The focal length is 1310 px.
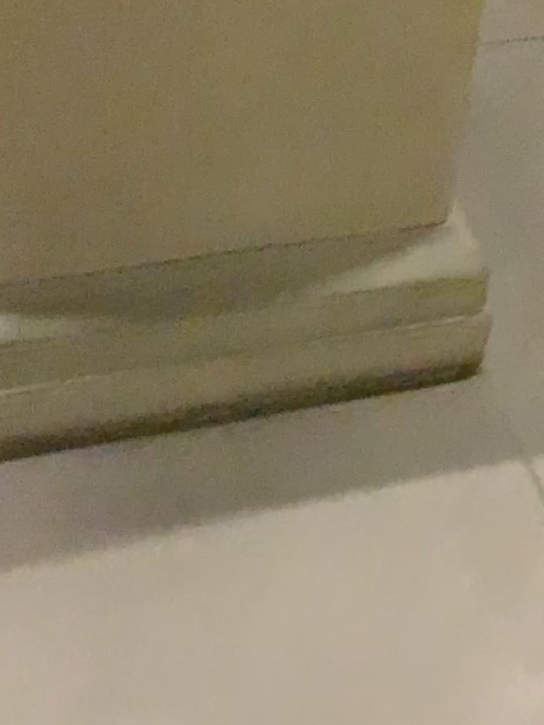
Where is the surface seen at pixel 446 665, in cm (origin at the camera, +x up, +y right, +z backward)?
(-36, 21, -159)

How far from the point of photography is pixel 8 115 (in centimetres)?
149

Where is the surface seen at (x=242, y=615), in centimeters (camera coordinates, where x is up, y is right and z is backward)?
(-31, -3, -163)

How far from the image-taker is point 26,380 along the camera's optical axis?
1717 mm

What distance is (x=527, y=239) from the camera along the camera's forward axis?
2128mm

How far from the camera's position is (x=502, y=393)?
74.5 inches

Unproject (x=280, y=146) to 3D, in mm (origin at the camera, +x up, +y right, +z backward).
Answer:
(267, 9, -1612)

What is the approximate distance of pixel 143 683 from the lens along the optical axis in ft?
5.13

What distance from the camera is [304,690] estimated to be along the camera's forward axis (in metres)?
1.56

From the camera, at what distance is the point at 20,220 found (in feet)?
5.23

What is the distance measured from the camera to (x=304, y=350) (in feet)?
5.93

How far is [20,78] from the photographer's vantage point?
1.45 metres
